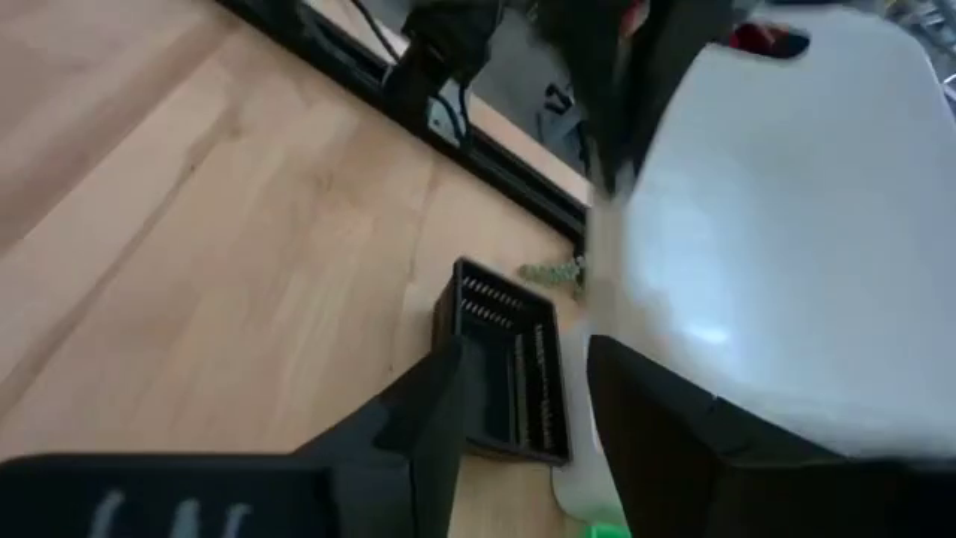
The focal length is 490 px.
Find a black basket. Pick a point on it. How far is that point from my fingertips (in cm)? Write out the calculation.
Where the fingertips would meet: pixel (526, 355), depth ≈ 10.9 cm
Black basket: pixel (508, 375), depth ≈ 43.5 cm
Ahead = object depth − fingertip depth = 43.5 − 10.9 = 32.6 cm
Right of the fingertips ≈ 1.6 cm
Down from the fingertips ≈ 7.3 cm
Distance = √(ahead² + right² + down²) = √(32.6² + 1.6² + 7.3²) = 33.4 cm
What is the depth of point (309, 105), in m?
0.461
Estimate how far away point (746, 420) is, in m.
0.067
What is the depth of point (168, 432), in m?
0.255
